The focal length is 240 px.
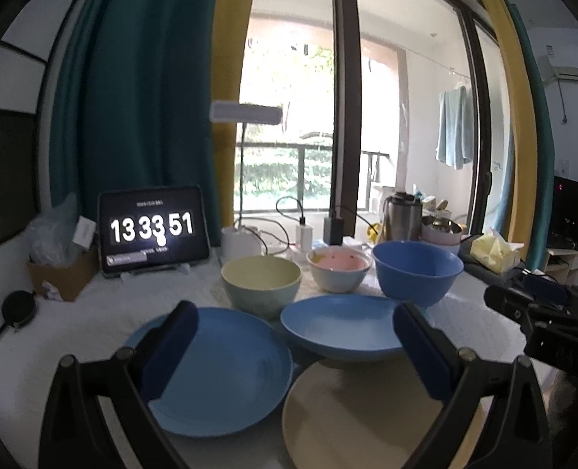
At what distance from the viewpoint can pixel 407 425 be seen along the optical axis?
148mm

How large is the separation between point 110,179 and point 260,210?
1.759 meters

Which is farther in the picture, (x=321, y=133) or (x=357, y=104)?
(x=321, y=133)

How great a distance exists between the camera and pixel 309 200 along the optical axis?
2.257m

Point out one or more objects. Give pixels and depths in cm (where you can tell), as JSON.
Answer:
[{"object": "cream plate", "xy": [357, 417], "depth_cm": 17.0}, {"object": "yellow bowl", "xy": [261, 283]}, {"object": "pink bowl", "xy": [340, 270]}, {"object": "blue bowl", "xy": [416, 274]}, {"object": "blue plate", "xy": [226, 370], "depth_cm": 22.4}, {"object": "oval dish", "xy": [342, 328], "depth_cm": 31.2}]

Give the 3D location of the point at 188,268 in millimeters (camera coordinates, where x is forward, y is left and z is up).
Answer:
(452, 206, -69)

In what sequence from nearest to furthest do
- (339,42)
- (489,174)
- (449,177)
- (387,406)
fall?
(387,406)
(339,42)
(489,174)
(449,177)

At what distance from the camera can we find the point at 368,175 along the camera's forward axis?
2.341 metres

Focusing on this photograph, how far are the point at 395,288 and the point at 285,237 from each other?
1.498 ft

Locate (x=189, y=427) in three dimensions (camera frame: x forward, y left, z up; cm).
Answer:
(14.2, 8.9, -16.9)

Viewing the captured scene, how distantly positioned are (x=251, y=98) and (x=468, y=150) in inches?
68.95

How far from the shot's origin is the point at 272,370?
225 mm

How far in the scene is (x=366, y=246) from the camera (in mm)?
644

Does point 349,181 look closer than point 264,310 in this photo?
No

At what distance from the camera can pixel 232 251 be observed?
0.509m

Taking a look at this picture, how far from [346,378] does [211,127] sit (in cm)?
51.7

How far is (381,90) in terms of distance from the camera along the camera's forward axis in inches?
77.34

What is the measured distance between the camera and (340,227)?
0.570 meters
